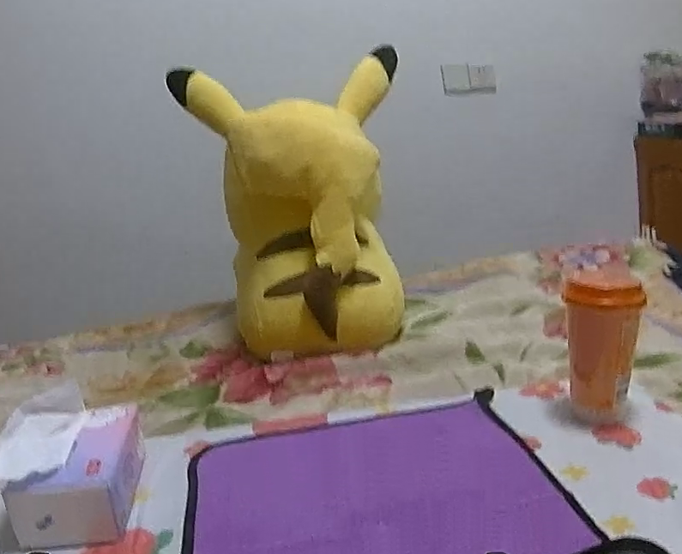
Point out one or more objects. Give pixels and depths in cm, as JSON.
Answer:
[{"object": "tissue box", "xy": [74, 478], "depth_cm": 42.8}, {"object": "purple towel", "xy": [378, 504], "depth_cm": 46.2}, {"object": "orange cup", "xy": [601, 346], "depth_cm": 54.6}, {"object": "yellow plush toy", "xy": [310, 230], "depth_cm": 84.3}]

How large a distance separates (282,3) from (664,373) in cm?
147.6

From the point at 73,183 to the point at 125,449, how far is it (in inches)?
55.94

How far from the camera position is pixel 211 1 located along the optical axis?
1692 millimetres

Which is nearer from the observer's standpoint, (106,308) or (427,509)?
(427,509)

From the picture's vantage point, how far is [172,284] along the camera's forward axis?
183.0 cm

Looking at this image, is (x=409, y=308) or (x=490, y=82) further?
(x=490, y=82)

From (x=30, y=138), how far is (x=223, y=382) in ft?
4.18

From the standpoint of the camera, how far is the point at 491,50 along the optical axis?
1856 mm

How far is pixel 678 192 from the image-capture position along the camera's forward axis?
5.873 ft

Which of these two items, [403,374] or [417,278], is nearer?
[403,374]

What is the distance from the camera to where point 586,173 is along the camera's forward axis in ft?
6.50

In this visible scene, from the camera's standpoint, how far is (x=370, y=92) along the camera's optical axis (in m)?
0.96

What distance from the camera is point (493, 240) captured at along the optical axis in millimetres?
1978

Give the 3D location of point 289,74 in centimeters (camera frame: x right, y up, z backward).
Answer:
(-13.5, 59.1, -177.7)

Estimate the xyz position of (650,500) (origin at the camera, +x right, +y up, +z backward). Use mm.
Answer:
(245, -159, -432)

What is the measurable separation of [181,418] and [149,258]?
1.17m

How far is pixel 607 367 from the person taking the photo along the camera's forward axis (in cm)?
54.9
